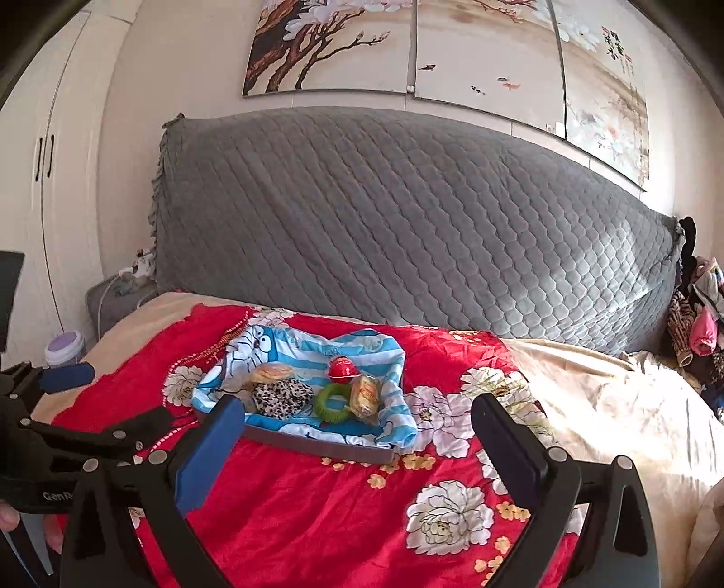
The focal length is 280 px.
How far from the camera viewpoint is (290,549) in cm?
21.1

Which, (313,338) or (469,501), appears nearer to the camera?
(469,501)

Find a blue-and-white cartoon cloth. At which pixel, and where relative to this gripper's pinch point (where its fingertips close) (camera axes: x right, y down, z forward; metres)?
(294, 346), offset (-0.127, 0.023, 0.401)

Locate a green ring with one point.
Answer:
(333, 400)

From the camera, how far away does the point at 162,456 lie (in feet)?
0.205

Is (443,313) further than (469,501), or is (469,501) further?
(443,313)

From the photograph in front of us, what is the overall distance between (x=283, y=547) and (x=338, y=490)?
0.333 ft

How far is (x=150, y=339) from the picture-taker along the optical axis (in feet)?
1.674

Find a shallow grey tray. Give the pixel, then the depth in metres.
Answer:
(317, 446), 0.333 metres

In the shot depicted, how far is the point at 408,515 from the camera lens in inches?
9.95

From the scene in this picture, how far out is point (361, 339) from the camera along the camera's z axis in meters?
0.516

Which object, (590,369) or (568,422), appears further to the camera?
(590,369)

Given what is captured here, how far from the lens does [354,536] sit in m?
0.233

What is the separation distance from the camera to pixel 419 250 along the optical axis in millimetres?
690

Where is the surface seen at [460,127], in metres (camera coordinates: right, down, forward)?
(0.291, -0.541, 0.624)

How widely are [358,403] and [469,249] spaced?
1.676ft

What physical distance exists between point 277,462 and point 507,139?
0.988 meters

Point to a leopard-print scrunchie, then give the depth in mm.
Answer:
[283, 396], 379 mm

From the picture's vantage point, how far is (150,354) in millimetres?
439

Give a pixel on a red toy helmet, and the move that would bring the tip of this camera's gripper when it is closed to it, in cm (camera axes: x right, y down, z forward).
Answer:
(343, 367), offset (-2.7, 4.9, 32.4)

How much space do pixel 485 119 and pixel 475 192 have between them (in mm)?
391

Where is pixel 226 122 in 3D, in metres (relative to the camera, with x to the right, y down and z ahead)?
(-0.422, -0.614, 0.648)
